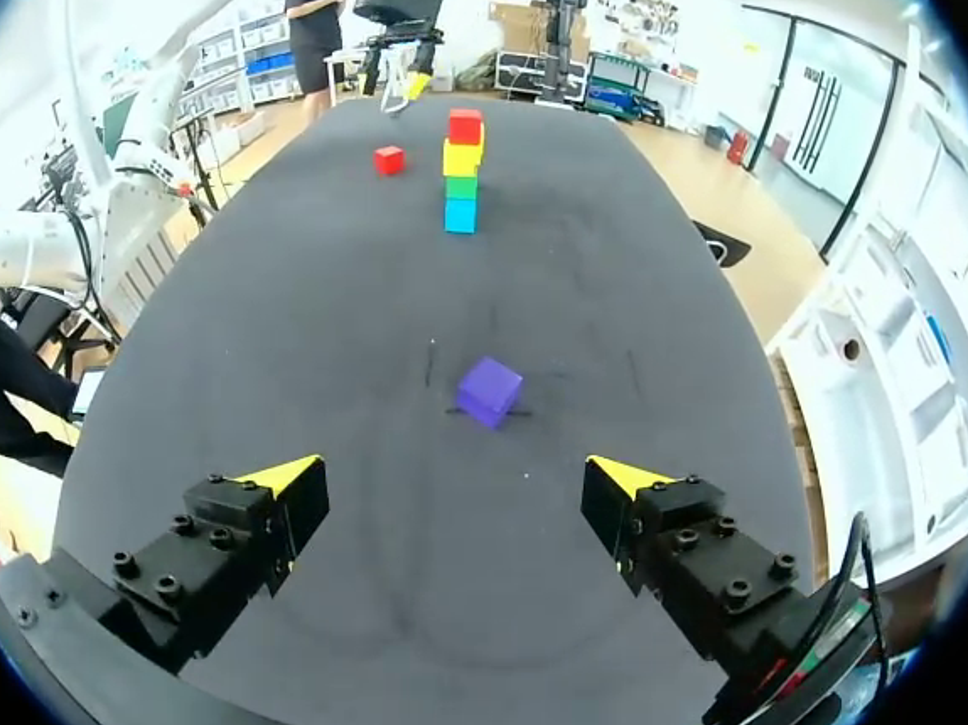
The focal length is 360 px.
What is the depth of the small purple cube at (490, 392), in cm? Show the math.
True span: about 3.4 cm
Endpoints: (465, 375), (511, 406)
Span in the image = sqrt((511 - 465)^2 + (406 - 375)^2) = 55 px
Depth = focal length * true span / span in the image = 360 * 3.4 / 55 = 22.3 cm
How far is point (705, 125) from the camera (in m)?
3.177
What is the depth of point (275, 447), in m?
0.210
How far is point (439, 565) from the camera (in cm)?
17.3
